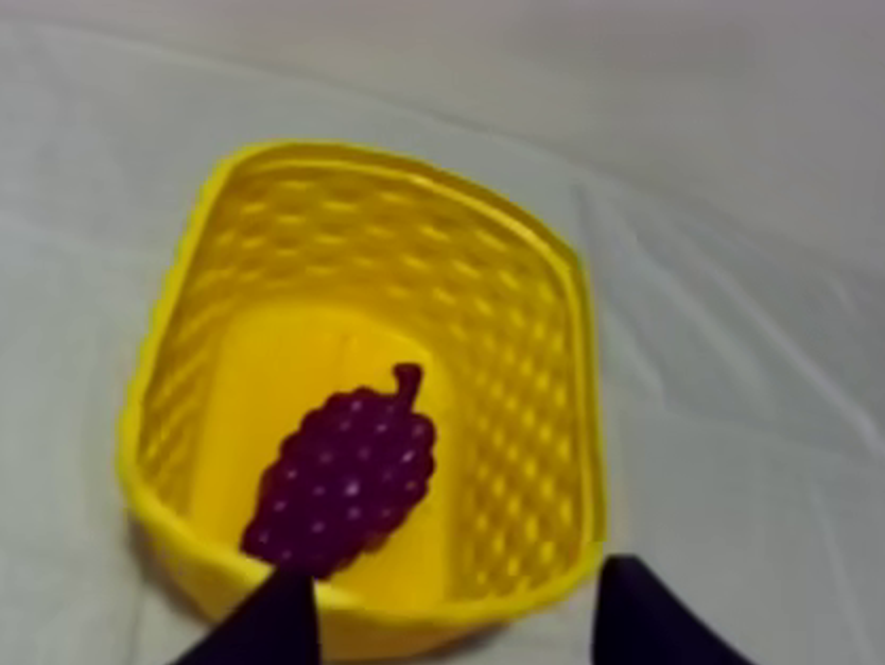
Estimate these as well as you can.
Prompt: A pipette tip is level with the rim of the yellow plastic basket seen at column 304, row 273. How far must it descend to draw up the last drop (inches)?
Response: 4.3 in

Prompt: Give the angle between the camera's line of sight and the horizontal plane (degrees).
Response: 48°

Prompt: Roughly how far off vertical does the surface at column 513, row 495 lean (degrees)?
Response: 15°

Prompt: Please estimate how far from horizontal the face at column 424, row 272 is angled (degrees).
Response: 82°

